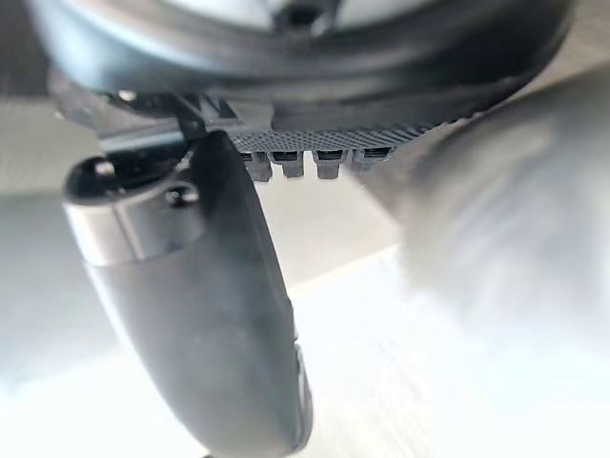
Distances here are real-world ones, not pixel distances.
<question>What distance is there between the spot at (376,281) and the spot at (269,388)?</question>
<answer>roughly 73.8 cm</answer>
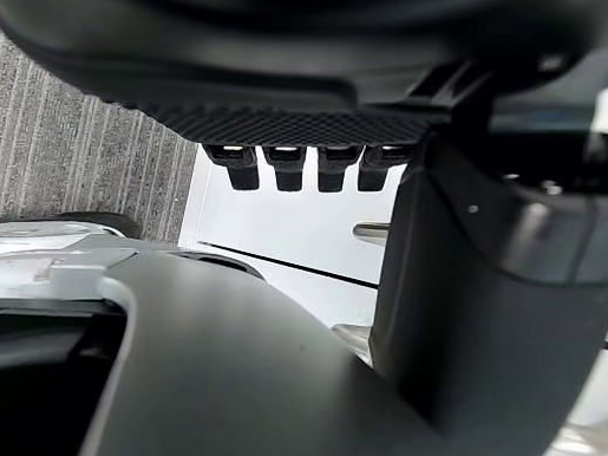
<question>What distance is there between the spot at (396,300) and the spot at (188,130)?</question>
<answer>roughly 5.9 cm</answer>
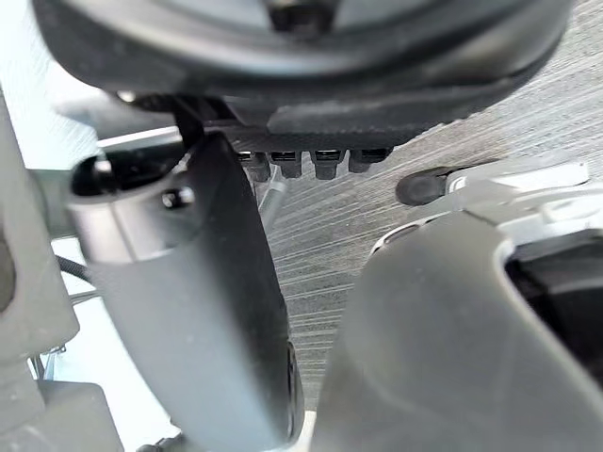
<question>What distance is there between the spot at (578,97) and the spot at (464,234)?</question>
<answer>roughly 52.6 cm</answer>
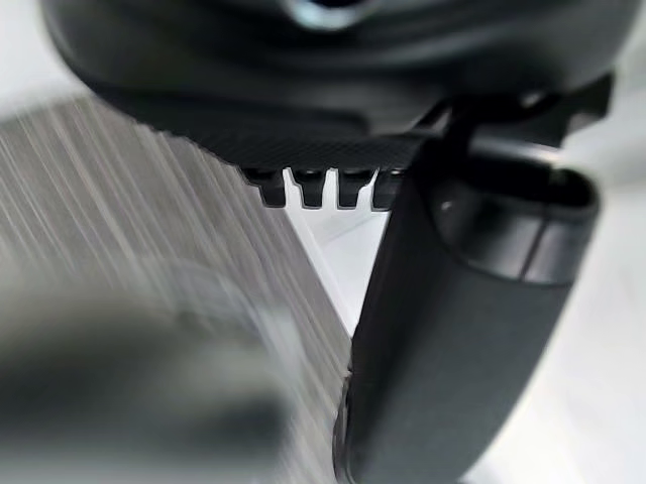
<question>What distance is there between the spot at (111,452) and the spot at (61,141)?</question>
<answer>roughly 58.8 cm</answer>
